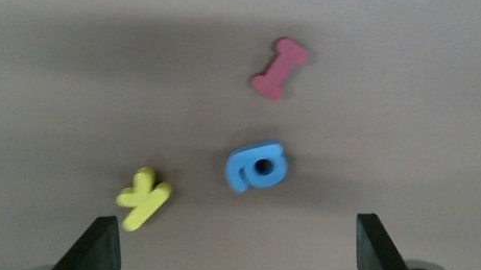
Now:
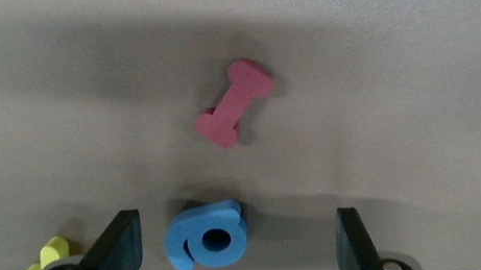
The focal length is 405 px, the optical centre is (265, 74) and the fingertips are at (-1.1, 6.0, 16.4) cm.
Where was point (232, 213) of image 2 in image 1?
[276, 148]
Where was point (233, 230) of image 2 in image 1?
[276, 160]
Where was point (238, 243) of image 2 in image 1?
[280, 169]
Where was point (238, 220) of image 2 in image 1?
[280, 153]
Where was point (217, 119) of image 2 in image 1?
[267, 80]
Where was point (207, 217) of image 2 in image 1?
[257, 150]
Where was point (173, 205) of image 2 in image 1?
[231, 143]
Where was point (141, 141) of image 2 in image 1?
[209, 96]
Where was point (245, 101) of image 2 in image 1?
[288, 67]
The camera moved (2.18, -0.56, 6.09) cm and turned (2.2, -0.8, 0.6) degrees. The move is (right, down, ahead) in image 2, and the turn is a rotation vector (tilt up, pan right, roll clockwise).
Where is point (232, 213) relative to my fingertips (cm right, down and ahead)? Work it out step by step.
Same point in image 1: (276, 148)
Lens distortion: small
Corrected for the turn = (276, 148) rotated by (-2.2, 0.8, -0.6) degrees = (283, 164)
Disparity in x = 283 − 232 = 51 px
Pixels from centre = 283 − 265 = 18 px
Depth = (focal length × move right − pixels from centre × move ahead) ÷ disparity = (405 × 2.18 − 18 × 6.09) ÷ 51 = (882.9 − 109.62) ÷ 51 = 773.28 ÷ 51 = 15.2 cm
Right of the camera = (x − centre x) × depth ÷ focal length = (232 − 265) × 15.2 ÷ 405 = -1.2 cm
Down from the camera = (y − centre y) × depth ÷ focal length = (213 − 74) × 15.2 ÷ 405 = 5.2 cm
Offset = (right, down, depth) − fingertips = (-1.2, 5.2, 15.2) − (-1.1, 6.0, 16.4) = (-0.1, -0.8, -1.2) cm
Between the fingers? yes
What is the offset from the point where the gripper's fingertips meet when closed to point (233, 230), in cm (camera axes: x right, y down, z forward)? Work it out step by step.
Same point in image 1: (276, 160)
Lens distortion: small
Corrected for the turn = (276, 160) rotated by (-2.2, 0.8, -0.6) degrees = (283, 176)
Disparity in y = 176 − 230 = -54 px
Pixels from centre = 176 − 74 = 102 px
Depth = (focal length × move down − pixels from centre × move ahead) ÷ disparity = (405 × (-0.56) − 102 × 6.09) ÷ (-54) = (-226.8 − 621.18) ÷ (-54) = -847.98 ÷ (-54) = 15.7 cm
Right of the camera = (x − centre x) × depth ÷ focal length = (233 − 265) × 15.7 ÷ 405 = -1.2 cm
Down from the camera = (y − centre y) × depth ÷ focal length = (230 − 74) × 15.7 ÷ 405 = 6.0 cm
Offset = (right, down, depth) − fingertips = (-1.2, 6.0, 15.7) − (-1.1, 6.0, 16.4) = (-0.1, 0.0, -0.7) cm
Between the fingers? yes
